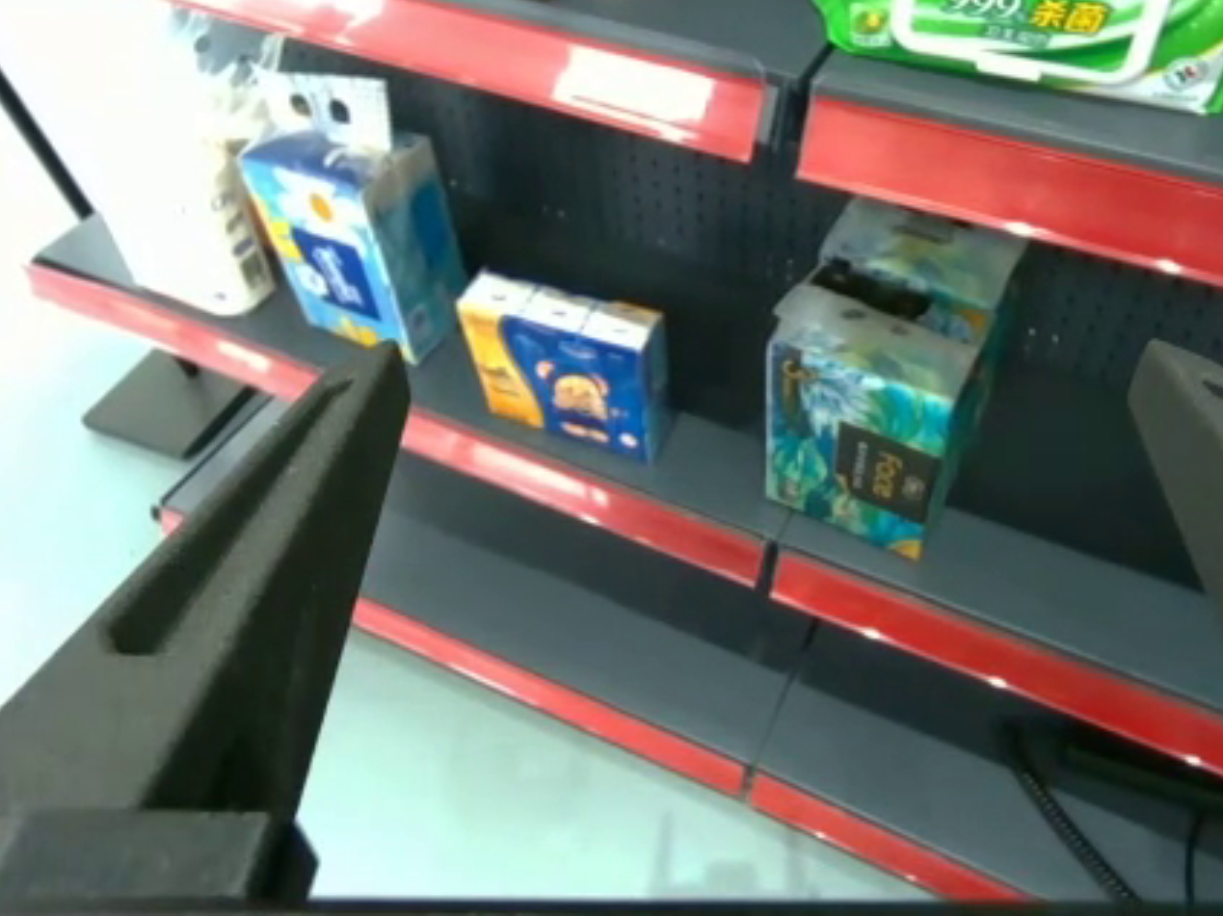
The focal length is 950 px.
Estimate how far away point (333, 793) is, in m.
1.12
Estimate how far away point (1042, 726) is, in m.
1.00
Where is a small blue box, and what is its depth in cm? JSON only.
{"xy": [348, 197], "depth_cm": 73.8}
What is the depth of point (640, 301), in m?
0.91
